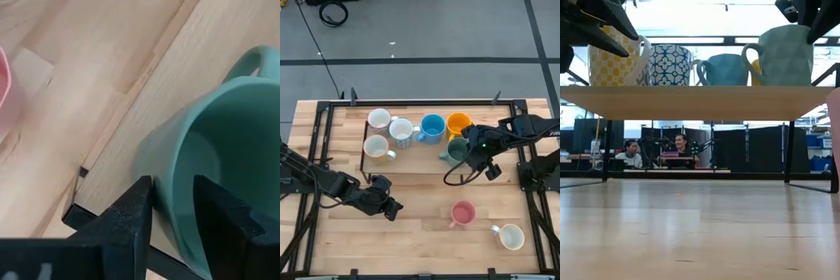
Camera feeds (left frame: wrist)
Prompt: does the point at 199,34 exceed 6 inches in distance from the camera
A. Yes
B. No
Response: A

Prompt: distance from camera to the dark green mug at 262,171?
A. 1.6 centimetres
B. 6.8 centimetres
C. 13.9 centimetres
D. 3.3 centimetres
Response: C

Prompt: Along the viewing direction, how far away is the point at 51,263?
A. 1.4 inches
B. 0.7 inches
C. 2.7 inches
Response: A

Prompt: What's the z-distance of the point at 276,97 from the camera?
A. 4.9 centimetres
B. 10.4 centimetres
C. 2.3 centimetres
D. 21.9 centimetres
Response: B

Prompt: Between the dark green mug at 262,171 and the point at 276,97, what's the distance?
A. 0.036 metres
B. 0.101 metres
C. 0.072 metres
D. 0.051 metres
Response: D

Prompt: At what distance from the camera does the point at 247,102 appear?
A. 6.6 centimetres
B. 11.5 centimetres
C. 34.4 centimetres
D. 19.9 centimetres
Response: B

